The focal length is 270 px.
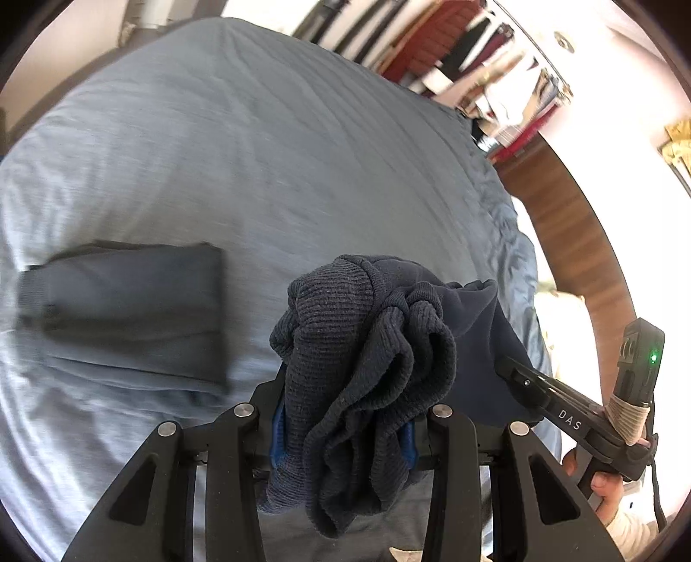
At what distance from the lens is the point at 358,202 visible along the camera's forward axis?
0.505 m

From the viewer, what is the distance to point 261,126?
0.455 m

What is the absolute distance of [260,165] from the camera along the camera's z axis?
0.415m

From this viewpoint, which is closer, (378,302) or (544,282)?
(378,302)

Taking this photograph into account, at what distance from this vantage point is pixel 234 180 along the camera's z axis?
37.7 centimetres

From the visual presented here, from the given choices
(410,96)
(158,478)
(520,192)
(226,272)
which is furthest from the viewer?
(520,192)

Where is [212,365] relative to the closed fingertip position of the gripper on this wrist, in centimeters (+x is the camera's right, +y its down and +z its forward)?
(-11.9, 3.3, 8.8)

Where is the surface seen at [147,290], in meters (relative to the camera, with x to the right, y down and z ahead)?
(-0.179, -0.002, 0.196)

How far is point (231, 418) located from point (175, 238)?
12.42 inches

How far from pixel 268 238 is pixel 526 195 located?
1.598m

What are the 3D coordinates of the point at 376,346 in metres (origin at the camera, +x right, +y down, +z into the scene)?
(0.010, 0.016, 0.076)

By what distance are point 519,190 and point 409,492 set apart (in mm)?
1687

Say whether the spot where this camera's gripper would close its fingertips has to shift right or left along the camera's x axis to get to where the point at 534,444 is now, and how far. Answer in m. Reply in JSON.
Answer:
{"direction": "right", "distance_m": 0.058}

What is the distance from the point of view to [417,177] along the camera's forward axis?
2.246 ft

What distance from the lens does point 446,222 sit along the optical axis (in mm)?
669

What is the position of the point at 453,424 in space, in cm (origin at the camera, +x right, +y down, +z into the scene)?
(3.4, 4.0, 6.8)

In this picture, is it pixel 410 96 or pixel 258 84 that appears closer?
pixel 258 84

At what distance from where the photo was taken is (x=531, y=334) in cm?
68.5

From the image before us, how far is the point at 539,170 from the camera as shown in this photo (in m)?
1.153

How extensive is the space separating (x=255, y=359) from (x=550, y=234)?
1.538 m

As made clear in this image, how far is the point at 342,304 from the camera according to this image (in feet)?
0.270

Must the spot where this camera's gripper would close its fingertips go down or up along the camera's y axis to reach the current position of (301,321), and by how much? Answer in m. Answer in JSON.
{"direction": "up", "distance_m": 0.026}

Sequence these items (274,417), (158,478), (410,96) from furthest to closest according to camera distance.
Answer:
(410,96) → (274,417) → (158,478)

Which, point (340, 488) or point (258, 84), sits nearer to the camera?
point (340, 488)

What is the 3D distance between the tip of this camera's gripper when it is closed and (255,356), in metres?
0.209

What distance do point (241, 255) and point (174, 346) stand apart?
175 mm

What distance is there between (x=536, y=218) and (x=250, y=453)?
167.6 centimetres
